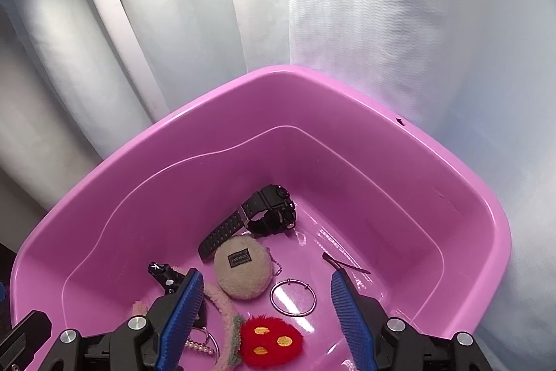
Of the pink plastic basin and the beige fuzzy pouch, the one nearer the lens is the pink plastic basin.
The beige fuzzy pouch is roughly 7.2 cm across.
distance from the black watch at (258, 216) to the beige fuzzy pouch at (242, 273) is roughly 6.6 cm
